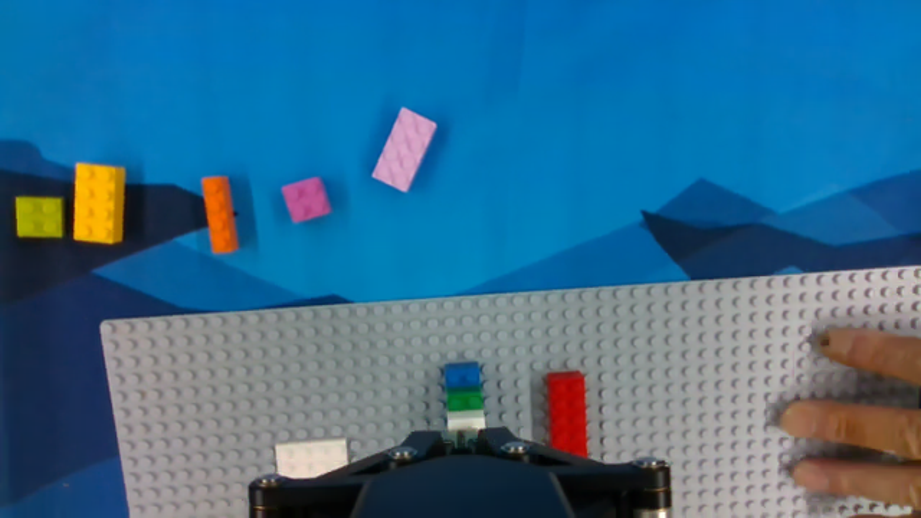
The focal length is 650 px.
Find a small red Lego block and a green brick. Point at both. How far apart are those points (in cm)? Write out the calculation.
Small red Lego block: pixel (564, 382), depth ≈ 29.9 cm
Green brick: pixel (465, 400), depth ≈ 29.3 cm
Gap in the image plane ≈ 4.6 cm
Depth gap = 29.9 − 29.3 = 0.6 cm
Distance = √(gap in the image plane² + depth gap²) = √(4.6² + 0.6²) = 4.6 cm
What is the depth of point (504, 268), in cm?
30.0
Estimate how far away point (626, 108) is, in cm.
29.1
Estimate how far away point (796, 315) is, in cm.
31.1
